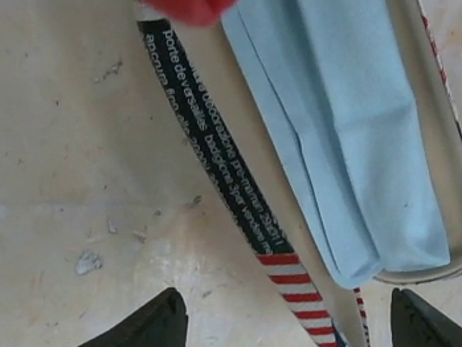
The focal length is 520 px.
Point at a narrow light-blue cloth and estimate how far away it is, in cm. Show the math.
Position in the image: (309, 31)
Opposite edges: (266, 125), (409, 85)
Span in the image = √((409 − 266)² + (125 − 85)²) = 148 px
True span ≈ 5.3 cm
Depth = focal length × true span / span in the image = 520 × 5.3 / 148 = 18.6 cm
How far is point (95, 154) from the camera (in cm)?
17.2
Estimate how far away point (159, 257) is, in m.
0.192
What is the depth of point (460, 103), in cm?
25.4
